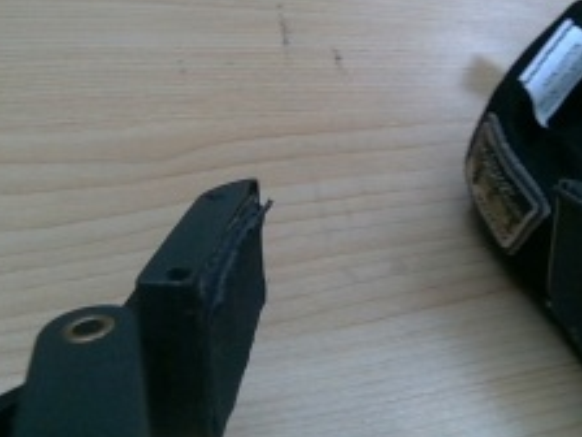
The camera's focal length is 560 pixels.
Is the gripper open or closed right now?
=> The gripper looks open, with its jaws spread apart.
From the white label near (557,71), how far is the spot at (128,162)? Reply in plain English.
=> I get 13.6 centimeters.
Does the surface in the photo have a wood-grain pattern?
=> Yes, the surface shows a light wood grain.
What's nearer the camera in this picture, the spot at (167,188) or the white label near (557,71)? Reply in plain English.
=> Looks like the white label near (557,71).
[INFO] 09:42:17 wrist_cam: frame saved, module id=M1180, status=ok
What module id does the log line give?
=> M1180
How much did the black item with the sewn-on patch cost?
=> I can't tell its price from the photo.
